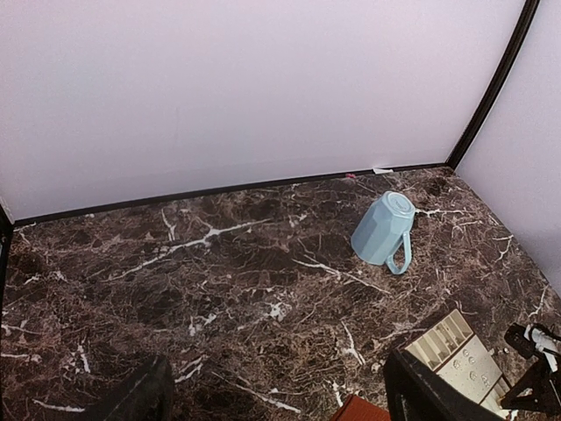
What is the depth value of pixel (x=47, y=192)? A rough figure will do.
Relative to the camera, pixel (x=47, y=192) sits at a depth of 16 inches.
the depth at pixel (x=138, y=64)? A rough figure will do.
Seen from the camera, pixel (x=138, y=64) lies at a depth of 14 inches.
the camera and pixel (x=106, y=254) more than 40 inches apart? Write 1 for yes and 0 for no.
0
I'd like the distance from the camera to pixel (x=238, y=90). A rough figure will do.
In this image, the depth of pixel (x=238, y=90) is roughly 17 inches.
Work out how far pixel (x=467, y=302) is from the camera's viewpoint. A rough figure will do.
The distance from the camera to pixel (x=467, y=302) is 18 inches.
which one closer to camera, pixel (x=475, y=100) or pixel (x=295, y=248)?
When pixel (x=475, y=100) and pixel (x=295, y=248) are compared by distance to the camera, the closer is pixel (x=295, y=248).
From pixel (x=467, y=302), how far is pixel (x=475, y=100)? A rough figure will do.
Measured in 3D, the distance from pixel (x=467, y=302) to pixel (x=475, y=100) is 23 inches.
